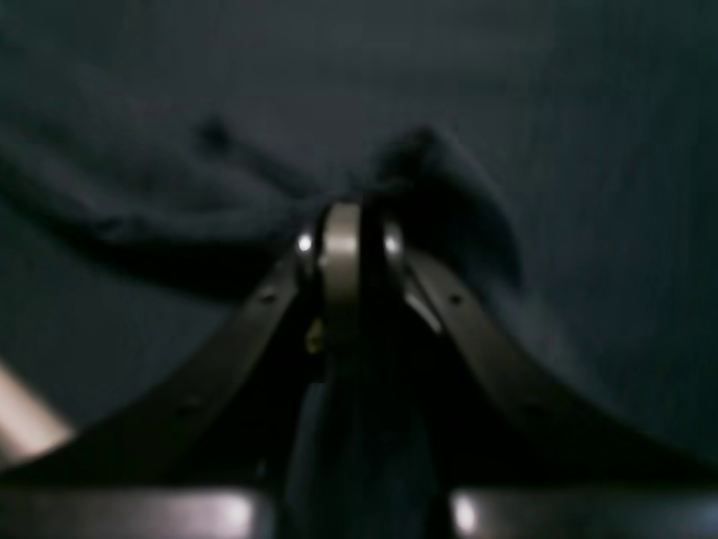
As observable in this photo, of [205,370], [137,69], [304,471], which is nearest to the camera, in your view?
[205,370]

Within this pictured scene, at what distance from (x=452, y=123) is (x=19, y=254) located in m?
0.161

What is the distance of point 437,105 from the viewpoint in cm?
14.9

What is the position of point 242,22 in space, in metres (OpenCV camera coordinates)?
(-0.047, -0.100, 0.166)

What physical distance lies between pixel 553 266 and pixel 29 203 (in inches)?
7.31

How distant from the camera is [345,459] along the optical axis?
0.384 ft

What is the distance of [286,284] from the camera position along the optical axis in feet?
0.288

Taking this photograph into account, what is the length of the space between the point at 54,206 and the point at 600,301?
190 mm

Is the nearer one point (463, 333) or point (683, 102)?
point (463, 333)

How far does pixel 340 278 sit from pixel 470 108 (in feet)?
0.308

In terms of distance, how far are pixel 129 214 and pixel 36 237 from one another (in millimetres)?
35

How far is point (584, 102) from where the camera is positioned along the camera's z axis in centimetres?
14.6

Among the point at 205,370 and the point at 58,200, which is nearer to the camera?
the point at 205,370

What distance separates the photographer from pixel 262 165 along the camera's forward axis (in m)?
0.145

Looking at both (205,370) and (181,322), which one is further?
(181,322)

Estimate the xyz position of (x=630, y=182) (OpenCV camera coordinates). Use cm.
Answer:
(9.1, -2.9, 13.6)

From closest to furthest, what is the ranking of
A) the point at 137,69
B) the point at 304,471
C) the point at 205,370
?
the point at 205,370
the point at 304,471
the point at 137,69

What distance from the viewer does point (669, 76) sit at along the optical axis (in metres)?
0.146

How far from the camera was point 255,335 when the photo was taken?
0.240 feet

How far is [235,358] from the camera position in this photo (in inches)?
2.66

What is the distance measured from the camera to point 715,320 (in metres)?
0.122

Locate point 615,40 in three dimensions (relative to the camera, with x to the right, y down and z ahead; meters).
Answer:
(0.096, -0.086, 0.152)

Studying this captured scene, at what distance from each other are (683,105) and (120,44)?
0.217 metres
